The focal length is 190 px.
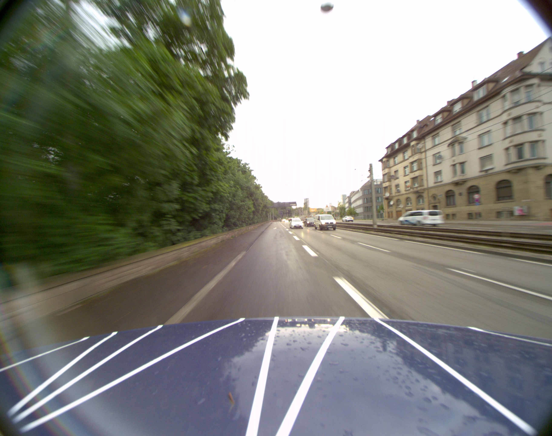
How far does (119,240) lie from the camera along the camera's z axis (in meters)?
4.71

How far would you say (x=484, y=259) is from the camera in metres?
6.99

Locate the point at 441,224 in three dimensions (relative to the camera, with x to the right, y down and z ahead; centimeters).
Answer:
(1700, 47, 2007)

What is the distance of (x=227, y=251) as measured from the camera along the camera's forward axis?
32.0 ft

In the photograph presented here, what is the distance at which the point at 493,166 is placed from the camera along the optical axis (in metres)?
25.2

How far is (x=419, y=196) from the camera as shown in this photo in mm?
38600

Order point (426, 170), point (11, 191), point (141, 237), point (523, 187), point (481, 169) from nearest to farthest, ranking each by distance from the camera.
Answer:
1. point (11, 191)
2. point (141, 237)
3. point (523, 187)
4. point (481, 169)
5. point (426, 170)

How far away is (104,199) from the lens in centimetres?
511

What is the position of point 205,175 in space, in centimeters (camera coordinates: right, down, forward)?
(-406, -252, 1094)

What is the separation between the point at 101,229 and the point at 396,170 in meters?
53.2

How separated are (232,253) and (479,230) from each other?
2034 cm

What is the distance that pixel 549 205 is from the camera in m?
21.8

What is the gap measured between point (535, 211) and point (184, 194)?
117ft

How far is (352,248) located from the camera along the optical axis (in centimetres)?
1003

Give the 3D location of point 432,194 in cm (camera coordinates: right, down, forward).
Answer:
(2813, -472, 3503)

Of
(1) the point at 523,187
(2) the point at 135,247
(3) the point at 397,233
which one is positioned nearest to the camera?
(2) the point at 135,247

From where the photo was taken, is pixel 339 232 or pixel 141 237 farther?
pixel 339 232

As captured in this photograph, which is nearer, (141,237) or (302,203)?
(141,237)

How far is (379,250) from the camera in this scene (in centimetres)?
926

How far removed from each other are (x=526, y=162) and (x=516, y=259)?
26.6m

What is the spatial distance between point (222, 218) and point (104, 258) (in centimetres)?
1052

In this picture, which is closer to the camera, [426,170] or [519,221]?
[519,221]

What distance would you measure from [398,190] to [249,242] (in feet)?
140
